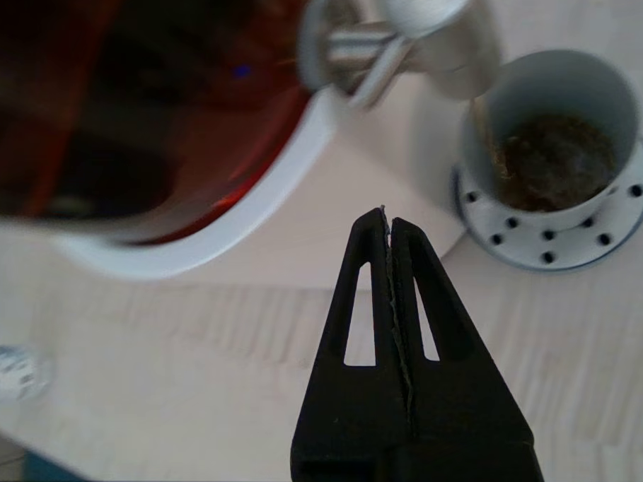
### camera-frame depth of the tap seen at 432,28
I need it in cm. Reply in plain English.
The tap seen at 432,28 has a depth from the camera of 11.4 cm.

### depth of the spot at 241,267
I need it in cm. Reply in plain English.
The spot at 241,267 has a depth from the camera of 19.8 cm.

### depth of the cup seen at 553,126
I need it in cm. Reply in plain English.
The cup seen at 553,126 has a depth from the camera of 25.2 cm.

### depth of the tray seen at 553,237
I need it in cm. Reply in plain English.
The tray seen at 553,237 has a depth from the camera of 29.0 cm.

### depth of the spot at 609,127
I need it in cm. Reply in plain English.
The spot at 609,127 has a depth from the camera of 22.3 cm.

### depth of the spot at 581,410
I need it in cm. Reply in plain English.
The spot at 581,410 has a depth from the camera of 31.1 cm.

